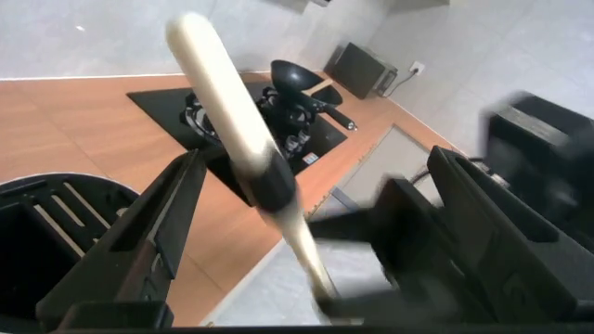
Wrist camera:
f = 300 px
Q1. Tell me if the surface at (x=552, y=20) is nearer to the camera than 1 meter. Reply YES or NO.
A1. NO

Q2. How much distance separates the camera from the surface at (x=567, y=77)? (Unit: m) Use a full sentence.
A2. The range from the camera to the surface at (x=567, y=77) is 1.892 meters.

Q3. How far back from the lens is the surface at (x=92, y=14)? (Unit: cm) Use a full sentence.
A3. The surface at (x=92, y=14) appears at a camera distance of 65.9 centimeters.

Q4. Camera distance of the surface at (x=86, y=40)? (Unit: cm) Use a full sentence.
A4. The surface at (x=86, y=40) lies at roughly 69.1 centimeters from the camera.

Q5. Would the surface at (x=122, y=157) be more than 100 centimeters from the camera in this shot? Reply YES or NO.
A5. NO

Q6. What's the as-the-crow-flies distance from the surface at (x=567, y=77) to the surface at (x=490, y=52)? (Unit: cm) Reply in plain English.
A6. Straight-line distance, the surface at (x=567, y=77) to the surface at (x=490, y=52): 48.2 centimeters.

